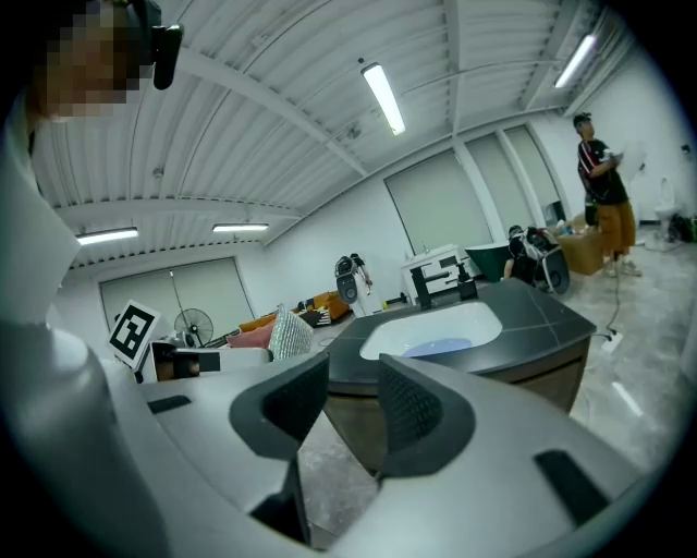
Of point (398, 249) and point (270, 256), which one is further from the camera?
point (270, 256)

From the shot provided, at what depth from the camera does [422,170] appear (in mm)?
2792

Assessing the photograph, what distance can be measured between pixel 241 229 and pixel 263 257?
2.22 m

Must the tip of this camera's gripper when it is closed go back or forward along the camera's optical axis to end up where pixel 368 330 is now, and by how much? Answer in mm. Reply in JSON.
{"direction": "forward", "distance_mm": 577}

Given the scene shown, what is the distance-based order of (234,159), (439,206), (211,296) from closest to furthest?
(234,159)
(439,206)
(211,296)

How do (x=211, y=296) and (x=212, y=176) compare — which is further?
(x=211, y=296)

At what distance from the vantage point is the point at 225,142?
1.29 meters

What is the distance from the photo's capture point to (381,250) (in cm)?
336.9

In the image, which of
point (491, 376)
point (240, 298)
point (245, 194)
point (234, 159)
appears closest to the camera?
point (491, 376)

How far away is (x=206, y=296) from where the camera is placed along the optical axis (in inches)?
127.00

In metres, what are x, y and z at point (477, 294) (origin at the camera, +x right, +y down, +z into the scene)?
(0.496, 0.072, 0.547)

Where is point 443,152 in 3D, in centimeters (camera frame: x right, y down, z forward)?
(183.5, -243.5, 252.1)

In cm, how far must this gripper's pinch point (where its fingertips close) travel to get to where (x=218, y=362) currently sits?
13.3

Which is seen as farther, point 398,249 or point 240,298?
point 240,298

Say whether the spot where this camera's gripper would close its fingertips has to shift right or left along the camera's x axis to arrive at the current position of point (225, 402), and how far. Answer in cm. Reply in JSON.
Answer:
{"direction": "left", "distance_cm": 3.2}

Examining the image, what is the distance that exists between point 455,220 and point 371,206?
169.6 centimetres

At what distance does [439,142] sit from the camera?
245.1cm

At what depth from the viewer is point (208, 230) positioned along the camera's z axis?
2.82 metres

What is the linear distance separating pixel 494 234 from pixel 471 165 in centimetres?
135.4

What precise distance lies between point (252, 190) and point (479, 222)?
4.11 meters

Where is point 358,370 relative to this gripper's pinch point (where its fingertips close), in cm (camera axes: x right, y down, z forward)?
(3.2, 21.4, 32.5)

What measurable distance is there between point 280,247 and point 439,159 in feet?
14.71

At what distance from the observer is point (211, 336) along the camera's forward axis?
257.5cm

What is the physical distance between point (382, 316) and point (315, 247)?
3.53 m

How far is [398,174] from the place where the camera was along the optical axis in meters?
3.01

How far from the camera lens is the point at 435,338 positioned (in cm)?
60.8

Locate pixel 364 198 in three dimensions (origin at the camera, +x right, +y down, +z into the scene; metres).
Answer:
(0.304, -1.662, 3.343)
